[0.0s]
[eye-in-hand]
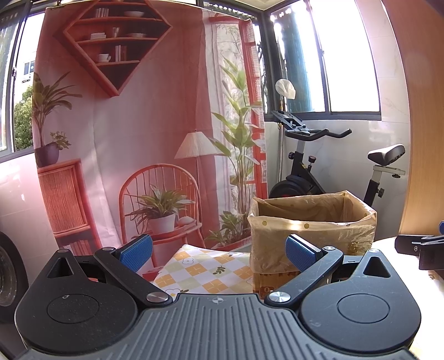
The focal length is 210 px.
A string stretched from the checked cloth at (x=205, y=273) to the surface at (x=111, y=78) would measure 84cm.
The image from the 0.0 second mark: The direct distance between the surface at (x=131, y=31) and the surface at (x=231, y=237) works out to 124cm.
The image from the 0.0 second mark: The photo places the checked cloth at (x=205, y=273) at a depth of 61cm.
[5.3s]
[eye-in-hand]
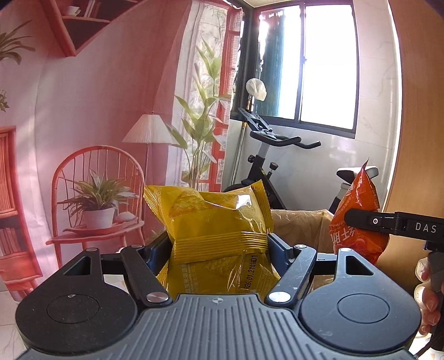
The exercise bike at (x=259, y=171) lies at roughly 131cm from the camera.
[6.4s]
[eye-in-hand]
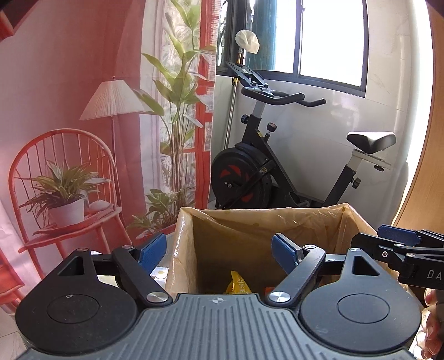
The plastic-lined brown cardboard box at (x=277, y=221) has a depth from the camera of 32cm.
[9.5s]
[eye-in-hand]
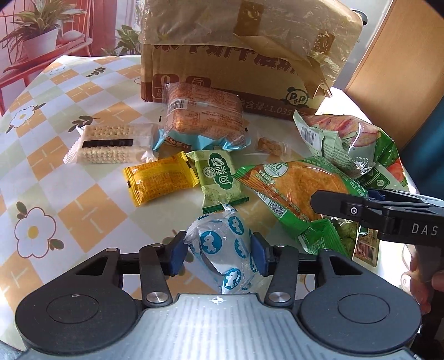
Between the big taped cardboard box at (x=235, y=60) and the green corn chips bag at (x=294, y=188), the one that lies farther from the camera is the big taped cardboard box.
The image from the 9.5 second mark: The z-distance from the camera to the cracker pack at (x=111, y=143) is 19cm.
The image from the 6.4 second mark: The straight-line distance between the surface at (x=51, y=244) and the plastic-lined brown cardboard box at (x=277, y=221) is 74cm.
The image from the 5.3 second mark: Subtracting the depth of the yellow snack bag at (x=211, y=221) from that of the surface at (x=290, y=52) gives 132cm.
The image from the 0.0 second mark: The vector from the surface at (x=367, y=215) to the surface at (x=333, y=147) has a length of 113cm.
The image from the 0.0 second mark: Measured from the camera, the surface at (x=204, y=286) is 55cm away.
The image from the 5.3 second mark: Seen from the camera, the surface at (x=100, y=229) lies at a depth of 73cm.
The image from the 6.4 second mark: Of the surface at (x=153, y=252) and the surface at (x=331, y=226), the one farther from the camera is the surface at (x=331, y=226).
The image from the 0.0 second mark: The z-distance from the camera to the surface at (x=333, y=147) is 134cm.
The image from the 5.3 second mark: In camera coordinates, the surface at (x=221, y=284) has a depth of 11cm.
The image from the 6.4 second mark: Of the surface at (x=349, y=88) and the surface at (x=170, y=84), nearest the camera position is the surface at (x=170, y=84).
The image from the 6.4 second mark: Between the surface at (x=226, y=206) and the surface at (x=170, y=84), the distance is 88cm.
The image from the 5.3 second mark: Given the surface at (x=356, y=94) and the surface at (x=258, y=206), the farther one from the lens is the surface at (x=356, y=94).
